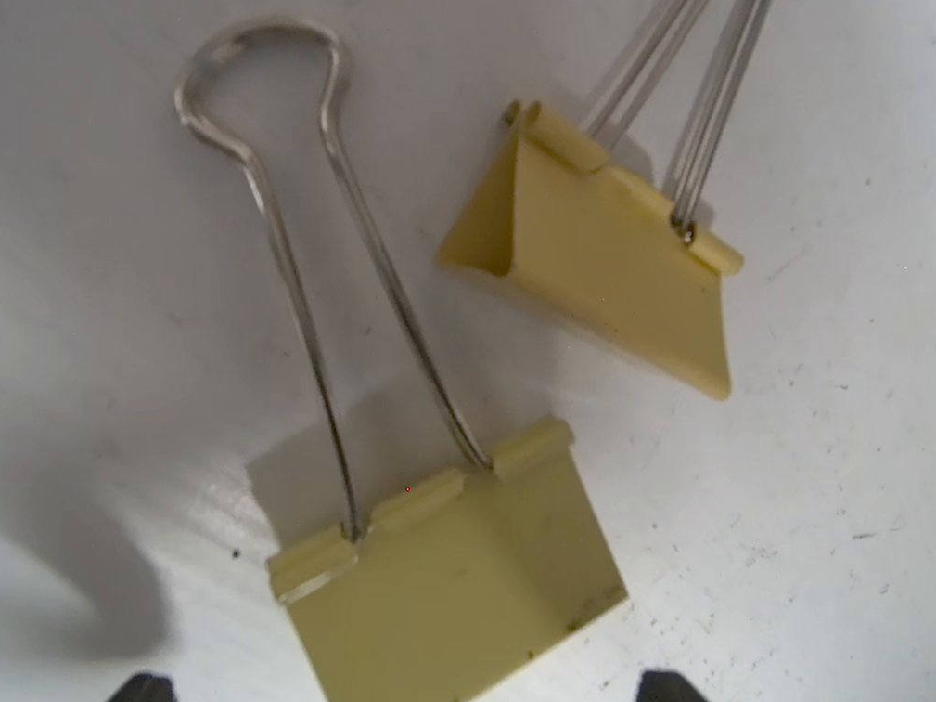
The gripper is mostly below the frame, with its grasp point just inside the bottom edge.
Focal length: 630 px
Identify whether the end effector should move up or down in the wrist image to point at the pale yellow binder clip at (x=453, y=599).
up
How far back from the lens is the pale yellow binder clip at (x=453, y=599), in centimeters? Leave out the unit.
9.7
